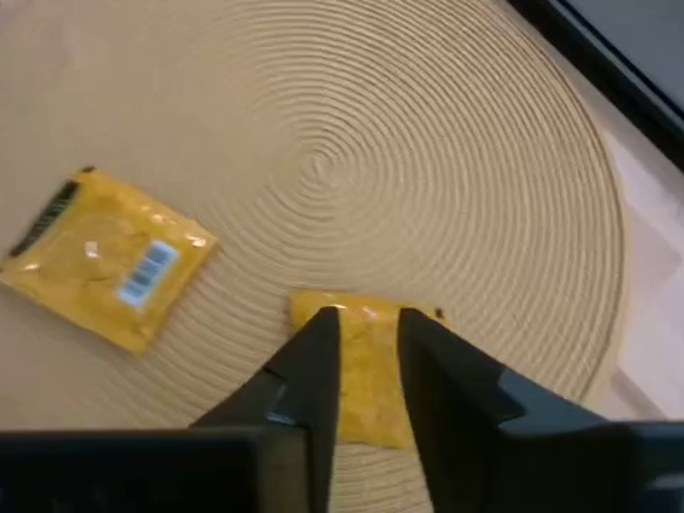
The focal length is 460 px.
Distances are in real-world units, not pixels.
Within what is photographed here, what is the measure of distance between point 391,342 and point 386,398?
0.025m

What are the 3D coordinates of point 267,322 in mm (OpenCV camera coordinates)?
(-34, 30, 213)

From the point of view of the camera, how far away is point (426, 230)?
249 millimetres

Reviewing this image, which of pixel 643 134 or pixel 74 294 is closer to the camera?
pixel 74 294

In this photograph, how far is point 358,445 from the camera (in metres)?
0.198

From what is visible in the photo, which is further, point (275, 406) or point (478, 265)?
point (478, 265)

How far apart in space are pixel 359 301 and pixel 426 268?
0.138 ft

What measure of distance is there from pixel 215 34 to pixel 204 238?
0.128m

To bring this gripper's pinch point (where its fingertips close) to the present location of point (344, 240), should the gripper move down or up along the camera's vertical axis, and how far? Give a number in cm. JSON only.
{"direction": "up", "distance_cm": 2.7}

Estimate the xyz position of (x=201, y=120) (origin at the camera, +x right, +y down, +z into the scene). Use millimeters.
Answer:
(-74, -72, 244)

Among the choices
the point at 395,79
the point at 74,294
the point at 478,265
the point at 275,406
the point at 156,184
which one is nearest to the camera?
the point at 275,406

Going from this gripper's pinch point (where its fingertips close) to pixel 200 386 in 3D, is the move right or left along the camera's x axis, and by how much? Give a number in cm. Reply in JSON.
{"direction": "left", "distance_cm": 7.0}

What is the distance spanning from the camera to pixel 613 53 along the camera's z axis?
30.8cm

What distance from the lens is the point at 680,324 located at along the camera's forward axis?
263 mm

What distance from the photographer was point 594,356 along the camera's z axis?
24.4 cm

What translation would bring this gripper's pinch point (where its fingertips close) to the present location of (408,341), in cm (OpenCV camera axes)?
(0.5, -0.1, -1.4)

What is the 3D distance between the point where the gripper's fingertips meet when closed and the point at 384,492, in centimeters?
11.8

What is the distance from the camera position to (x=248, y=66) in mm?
261

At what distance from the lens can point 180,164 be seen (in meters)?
0.233

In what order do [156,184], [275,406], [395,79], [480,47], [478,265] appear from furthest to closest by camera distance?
[480,47] → [395,79] → [478,265] → [156,184] → [275,406]

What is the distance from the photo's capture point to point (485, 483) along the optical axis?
63mm

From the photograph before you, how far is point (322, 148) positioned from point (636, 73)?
0.730 feet

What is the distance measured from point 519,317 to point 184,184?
0.184 m

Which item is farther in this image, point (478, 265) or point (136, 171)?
point (478, 265)

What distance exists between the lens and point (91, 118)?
232 millimetres

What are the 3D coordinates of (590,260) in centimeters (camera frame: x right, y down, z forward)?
(14.1, 0.2, 26.4)

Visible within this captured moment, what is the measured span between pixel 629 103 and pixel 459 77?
0.123 metres
